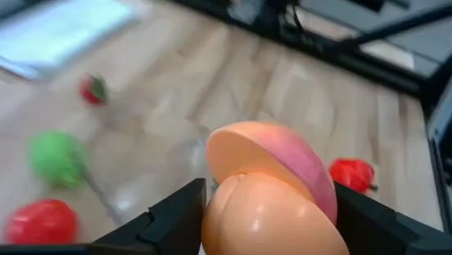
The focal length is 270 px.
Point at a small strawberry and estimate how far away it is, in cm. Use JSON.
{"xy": [92, 87], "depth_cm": 35.1}
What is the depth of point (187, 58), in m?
0.471
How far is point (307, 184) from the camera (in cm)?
8.1
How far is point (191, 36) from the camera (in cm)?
51.0
